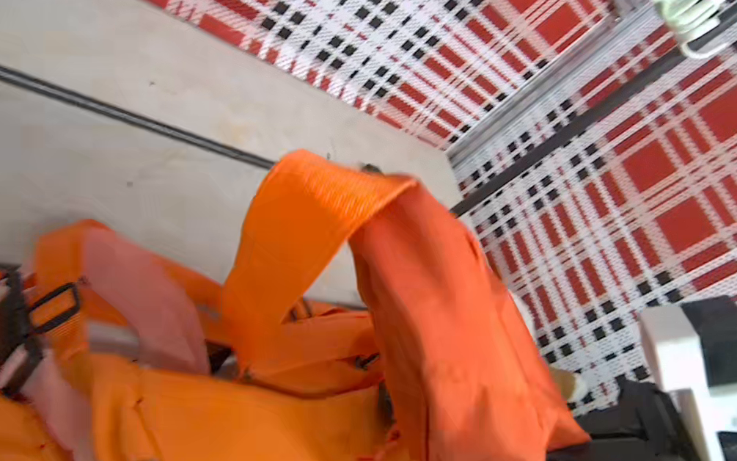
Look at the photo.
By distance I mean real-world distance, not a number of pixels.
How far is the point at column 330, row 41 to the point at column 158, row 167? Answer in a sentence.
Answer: That's roughly 39.7 centimeters.
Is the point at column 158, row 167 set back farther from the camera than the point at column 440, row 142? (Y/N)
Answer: N
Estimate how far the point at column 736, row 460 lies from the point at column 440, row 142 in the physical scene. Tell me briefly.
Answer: roughly 88.0 centimeters
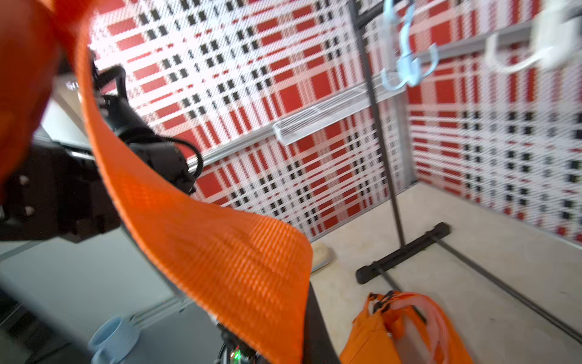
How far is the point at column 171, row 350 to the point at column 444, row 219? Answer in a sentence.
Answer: That's roughly 92.0 centimeters.
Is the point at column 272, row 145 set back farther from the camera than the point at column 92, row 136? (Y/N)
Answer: Y
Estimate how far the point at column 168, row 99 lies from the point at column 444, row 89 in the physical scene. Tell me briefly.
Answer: roughly 82.2 centimeters
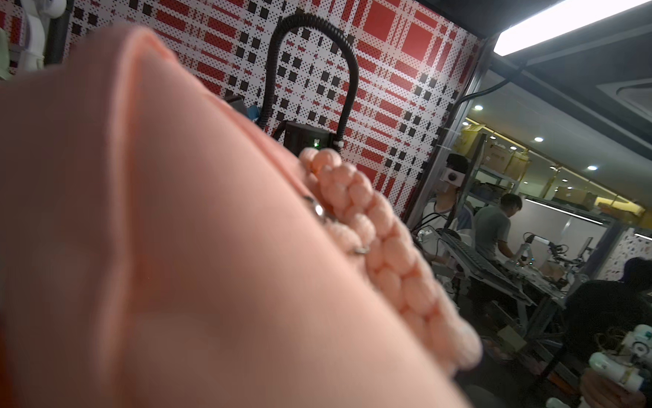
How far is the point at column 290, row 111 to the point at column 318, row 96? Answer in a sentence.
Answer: That's roughly 8.4 centimeters.
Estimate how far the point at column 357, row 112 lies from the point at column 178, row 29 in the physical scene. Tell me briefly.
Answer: roughly 48.4 centimeters
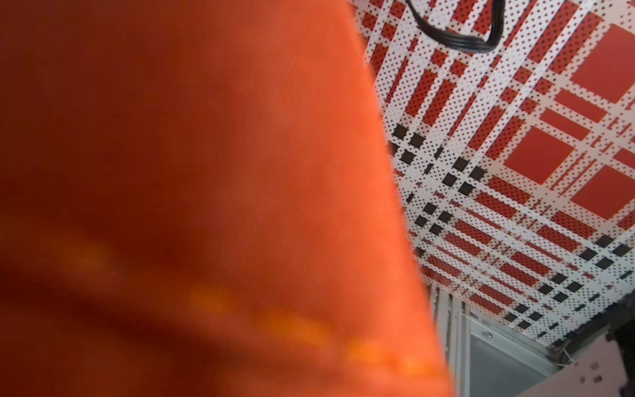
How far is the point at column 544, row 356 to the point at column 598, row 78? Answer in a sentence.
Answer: That's roughly 52.1 centimeters.
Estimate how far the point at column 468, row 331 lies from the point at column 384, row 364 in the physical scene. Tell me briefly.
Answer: roughly 65.2 centimeters
